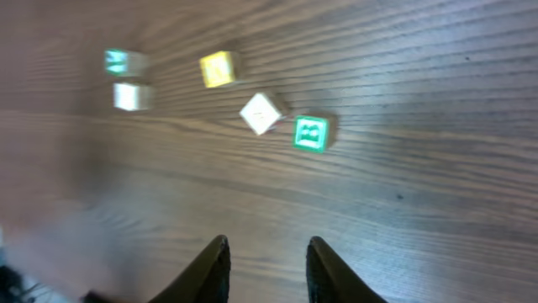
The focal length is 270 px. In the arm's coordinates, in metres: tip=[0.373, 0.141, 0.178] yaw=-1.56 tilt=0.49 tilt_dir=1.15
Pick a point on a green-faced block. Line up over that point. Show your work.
Green-faced block: at (311, 133)
Going straight down, the gripper lands at: (353, 148)
Error right in the image ≈ -0.032 m
Error up in the image ≈ 0.015 m
Image right, in the arm's axes = (cos(yaw), sin(yaw)) = (cos(-1.56), sin(-1.56)) = (0.011, -1.000)
Image up, in the arm's axes = (-sin(yaw), cos(yaw)) = (1.000, 0.011)
Move = error right · image right + error up · image up = -0.032 · (0.011, -1.000) + 0.015 · (1.000, 0.011) = (0.015, 0.032) m
Target = tip + move = (0.373, 0.141) + (0.015, 0.032) = (0.388, 0.173) m
Distance to move = √(0.015² + 0.032²) = 0.035 m
Lined up to begin with (within 0.02 m)? 0.035 ≥ 0.02, so no
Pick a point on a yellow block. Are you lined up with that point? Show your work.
Yellow block: at (215, 63)
Going straight down, the gripper lands at: (353, 148)
Error right in the image ≈ -0.132 m
Error up in the image ≈ 0.076 m
Image right, in the arm's axes = (cos(yaw), sin(yaw)) = (cos(-1.56), sin(-1.56)) = (0.011, -1.000)
Image up, in the arm's axes = (-sin(yaw), cos(yaw)) = (1.000, 0.011)
Move = error right · image right + error up · image up = -0.132 · (0.011, -1.000) + 0.076 · (1.000, 0.011) = (0.075, 0.133) m
Target = tip + move = (0.373, 0.141) + (0.075, 0.133) = (0.448, 0.274) m
Distance to move = √(0.075² + 0.133²) = 0.153 m
Lined up (within 0.02 m)? 0.153 ≥ 0.02, so no
